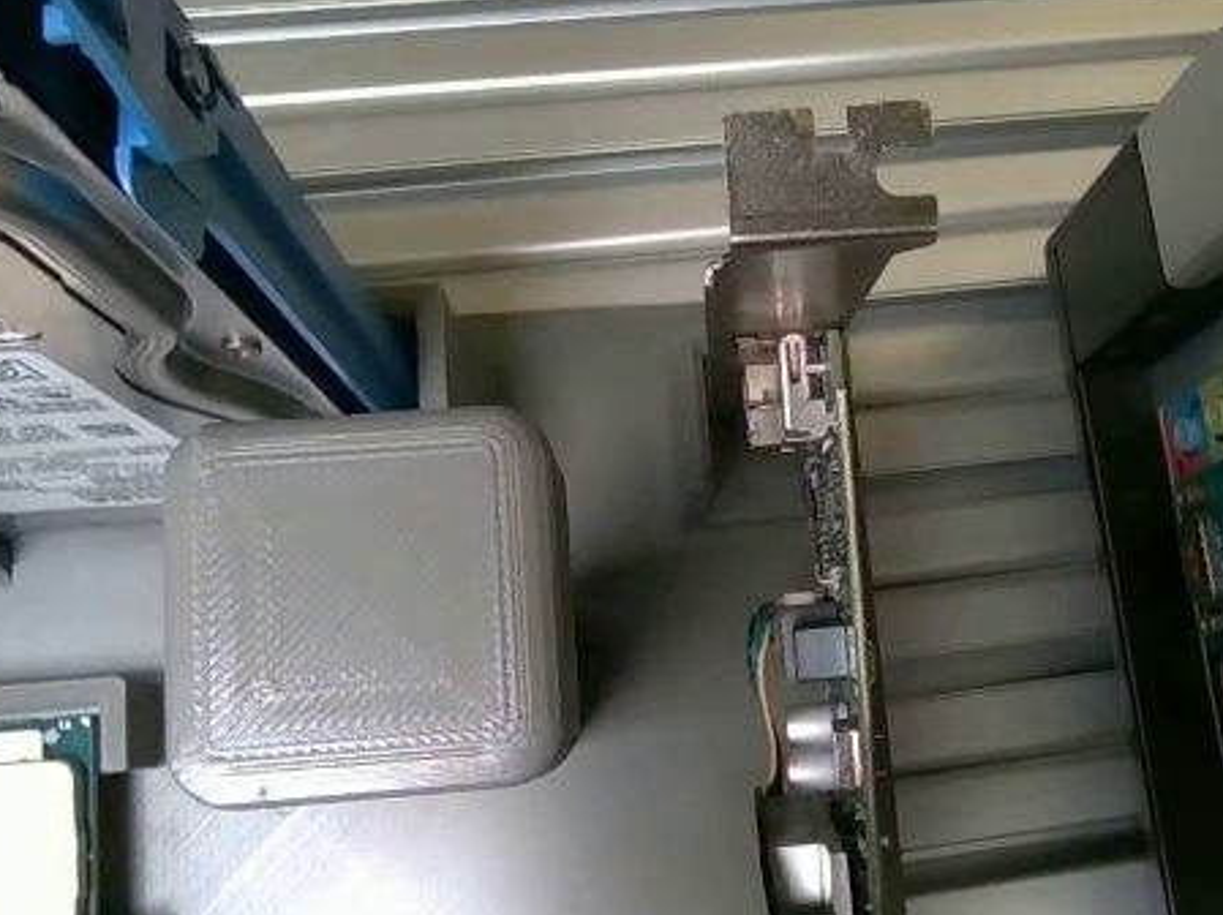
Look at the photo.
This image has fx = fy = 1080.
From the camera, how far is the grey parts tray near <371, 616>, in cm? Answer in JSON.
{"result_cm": 7.8}
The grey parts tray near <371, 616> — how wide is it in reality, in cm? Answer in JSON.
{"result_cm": 2.9}
